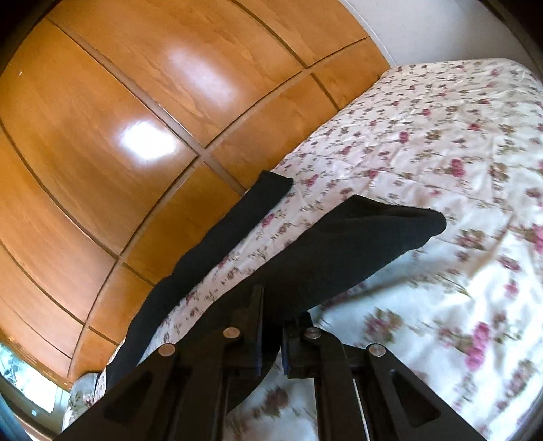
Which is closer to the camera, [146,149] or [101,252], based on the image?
[146,149]

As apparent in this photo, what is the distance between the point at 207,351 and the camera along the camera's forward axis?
0.063m

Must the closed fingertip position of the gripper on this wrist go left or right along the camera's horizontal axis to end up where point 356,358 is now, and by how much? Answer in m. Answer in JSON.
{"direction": "right", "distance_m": 0.031}

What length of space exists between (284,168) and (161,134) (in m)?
0.320

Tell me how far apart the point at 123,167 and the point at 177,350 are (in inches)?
21.26

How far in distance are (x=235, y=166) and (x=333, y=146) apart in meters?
0.259

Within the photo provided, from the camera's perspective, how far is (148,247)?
520mm

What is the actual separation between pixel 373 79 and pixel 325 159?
0.525 m

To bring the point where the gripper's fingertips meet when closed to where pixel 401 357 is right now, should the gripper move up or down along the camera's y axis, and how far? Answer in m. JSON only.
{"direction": "down", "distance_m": 0.039}

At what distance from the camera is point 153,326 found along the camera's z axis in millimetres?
365

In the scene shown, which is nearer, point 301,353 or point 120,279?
point 301,353

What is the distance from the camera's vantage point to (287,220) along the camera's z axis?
307 millimetres

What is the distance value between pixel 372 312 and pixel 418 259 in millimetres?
55

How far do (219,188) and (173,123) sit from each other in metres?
0.216

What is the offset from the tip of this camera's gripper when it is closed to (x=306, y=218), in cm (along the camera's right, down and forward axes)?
(4.9, -6.1, 15.0)

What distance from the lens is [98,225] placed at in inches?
17.45

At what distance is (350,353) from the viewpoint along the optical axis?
0.066m

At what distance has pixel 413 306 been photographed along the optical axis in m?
0.111

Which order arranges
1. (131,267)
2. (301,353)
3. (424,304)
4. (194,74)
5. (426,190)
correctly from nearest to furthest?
(301,353)
(424,304)
(426,190)
(194,74)
(131,267)

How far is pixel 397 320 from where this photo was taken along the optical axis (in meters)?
0.114

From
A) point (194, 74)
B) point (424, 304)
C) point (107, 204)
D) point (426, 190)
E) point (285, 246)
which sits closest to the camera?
point (424, 304)

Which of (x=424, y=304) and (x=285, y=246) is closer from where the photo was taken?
(x=424, y=304)

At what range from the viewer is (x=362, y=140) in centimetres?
31.8

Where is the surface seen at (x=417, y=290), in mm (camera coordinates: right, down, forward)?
(103, 38, 116)

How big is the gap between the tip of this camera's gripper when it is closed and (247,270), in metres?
0.162

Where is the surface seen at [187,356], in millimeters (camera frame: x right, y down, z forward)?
(-29, 42, 61)

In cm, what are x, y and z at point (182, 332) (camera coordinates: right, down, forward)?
(-14.5, 15.9, 29.7)
